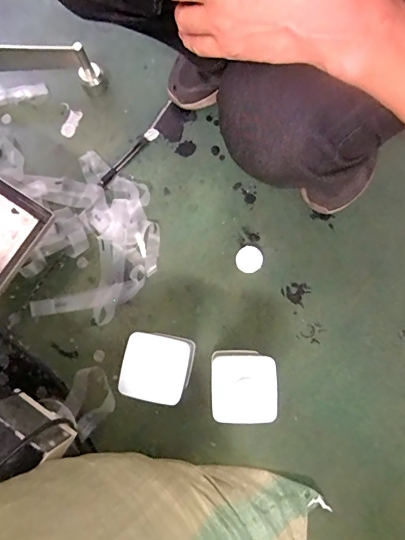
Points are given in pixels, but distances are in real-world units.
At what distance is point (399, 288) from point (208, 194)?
0.369m

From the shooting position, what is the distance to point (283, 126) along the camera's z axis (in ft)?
1.027

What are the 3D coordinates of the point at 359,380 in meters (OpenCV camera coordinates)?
(0.257, 0.182, 0.660)

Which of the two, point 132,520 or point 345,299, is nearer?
point 132,520

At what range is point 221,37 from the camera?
0.291 m

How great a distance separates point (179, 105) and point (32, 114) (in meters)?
0.282

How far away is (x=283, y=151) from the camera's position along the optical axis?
12.73 inches

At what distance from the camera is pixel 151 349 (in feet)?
1.653

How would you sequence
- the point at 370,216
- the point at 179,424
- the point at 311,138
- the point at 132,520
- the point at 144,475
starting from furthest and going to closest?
the point at 370,216
the point at 179,424
the point at 144,475
the point at 132,520
the point at 311,138

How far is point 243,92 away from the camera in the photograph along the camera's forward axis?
321mm

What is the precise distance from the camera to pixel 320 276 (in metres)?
0.695

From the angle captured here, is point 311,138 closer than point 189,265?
Yes

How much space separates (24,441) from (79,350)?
0.224 meters

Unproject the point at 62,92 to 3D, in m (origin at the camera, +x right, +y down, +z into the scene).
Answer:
(-0.264, -0.335, 0.758)

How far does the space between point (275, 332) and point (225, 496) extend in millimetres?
258

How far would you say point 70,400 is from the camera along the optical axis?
0.654 metres

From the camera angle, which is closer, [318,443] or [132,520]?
[132,520]

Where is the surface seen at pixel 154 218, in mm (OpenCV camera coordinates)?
(-83, -91, 704)

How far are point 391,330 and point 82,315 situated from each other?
52.5cm

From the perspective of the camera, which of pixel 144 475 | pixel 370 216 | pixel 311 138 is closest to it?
pixel 311 138

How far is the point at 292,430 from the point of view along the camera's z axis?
655 millimetres

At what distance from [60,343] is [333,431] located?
0.474 m

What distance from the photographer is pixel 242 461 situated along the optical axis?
65.2 centimetres
